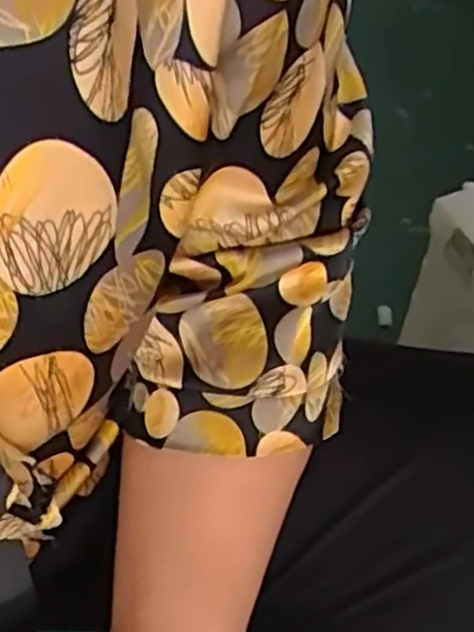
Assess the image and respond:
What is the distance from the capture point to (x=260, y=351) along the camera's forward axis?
315mm

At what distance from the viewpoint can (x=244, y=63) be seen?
0.749 feet

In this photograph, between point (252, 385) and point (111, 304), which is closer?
point (111, 304)

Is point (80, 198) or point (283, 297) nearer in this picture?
point (80, 198)

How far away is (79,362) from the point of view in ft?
0.800

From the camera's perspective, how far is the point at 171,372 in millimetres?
325

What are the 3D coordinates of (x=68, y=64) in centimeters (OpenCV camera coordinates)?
(-4.0, -5.8, 19.1)

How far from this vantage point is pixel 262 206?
0.287 metres

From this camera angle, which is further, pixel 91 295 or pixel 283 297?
pixel 283 297

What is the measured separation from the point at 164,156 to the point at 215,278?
3.72 inches

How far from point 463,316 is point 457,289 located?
0.93 inches

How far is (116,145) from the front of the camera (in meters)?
0.212

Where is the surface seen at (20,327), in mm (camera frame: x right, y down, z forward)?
(-63, 4, 221)

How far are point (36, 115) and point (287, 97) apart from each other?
0.095 metres

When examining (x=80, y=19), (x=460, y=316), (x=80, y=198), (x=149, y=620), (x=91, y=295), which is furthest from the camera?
(x=460, y=316)

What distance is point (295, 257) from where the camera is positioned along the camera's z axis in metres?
0.308

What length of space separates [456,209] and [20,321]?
1.620ft

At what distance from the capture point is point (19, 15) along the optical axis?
0.598 feet

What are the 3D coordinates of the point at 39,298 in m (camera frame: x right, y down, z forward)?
(-0.056, -0.004, 0.220)

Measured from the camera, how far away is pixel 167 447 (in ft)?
1.054

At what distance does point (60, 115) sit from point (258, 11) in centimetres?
6.2

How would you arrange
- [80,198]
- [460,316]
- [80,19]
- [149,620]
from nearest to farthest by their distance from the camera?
[80,19], [80,198], [149,620], [460,316]

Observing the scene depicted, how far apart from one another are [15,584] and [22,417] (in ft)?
0.296
